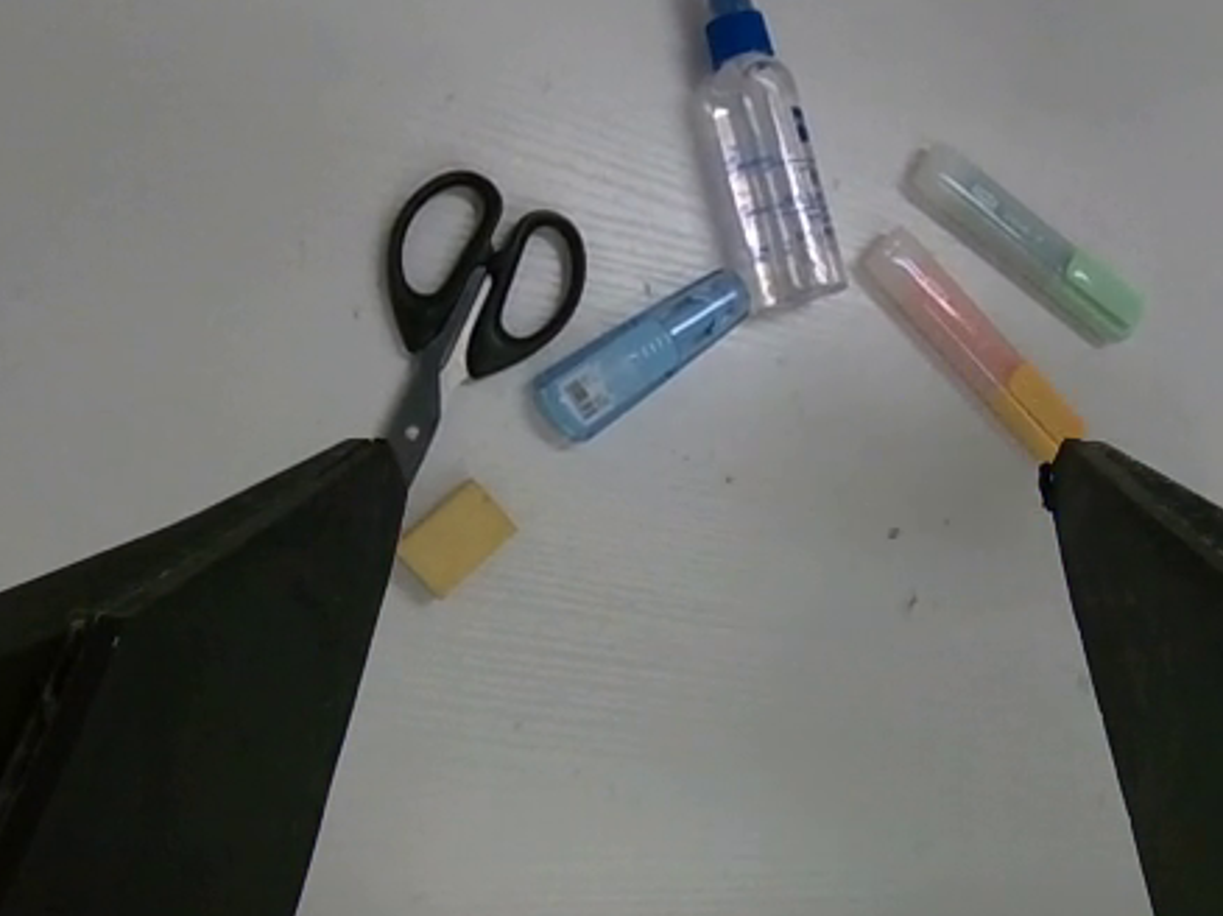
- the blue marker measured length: 8.4 centimetres
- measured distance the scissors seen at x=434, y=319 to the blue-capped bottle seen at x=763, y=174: 12.3 centimetres
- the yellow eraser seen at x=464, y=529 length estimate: 3.1 centimetres
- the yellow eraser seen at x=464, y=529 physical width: 2.2 centimetres
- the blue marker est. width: 2.4 centimetres
